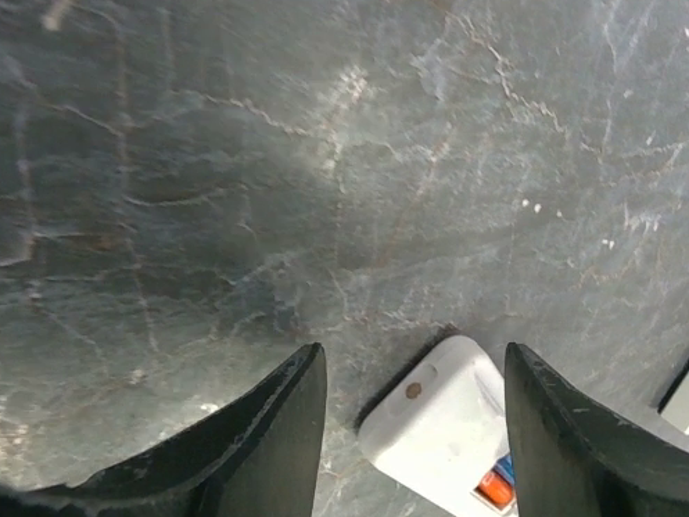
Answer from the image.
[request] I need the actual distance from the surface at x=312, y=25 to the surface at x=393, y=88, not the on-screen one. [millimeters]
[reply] 24 mm
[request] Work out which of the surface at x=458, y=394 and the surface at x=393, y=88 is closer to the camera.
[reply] The surface at x=393, y=88
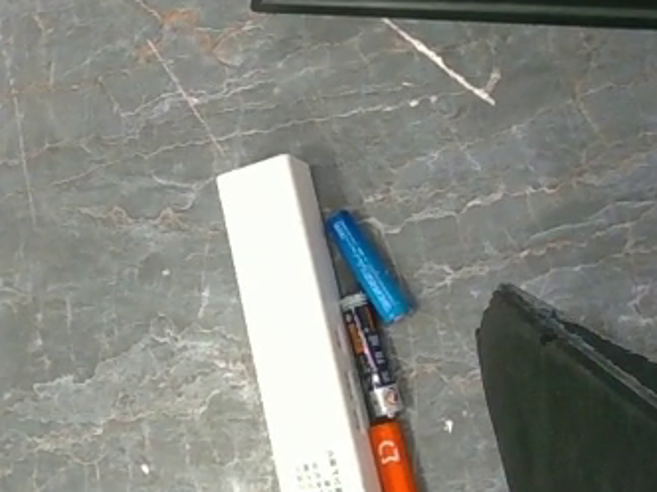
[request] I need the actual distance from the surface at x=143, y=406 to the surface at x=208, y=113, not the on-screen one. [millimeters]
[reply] 118 mm
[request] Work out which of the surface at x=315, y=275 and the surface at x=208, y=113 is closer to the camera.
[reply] The surface at x=315, y=275
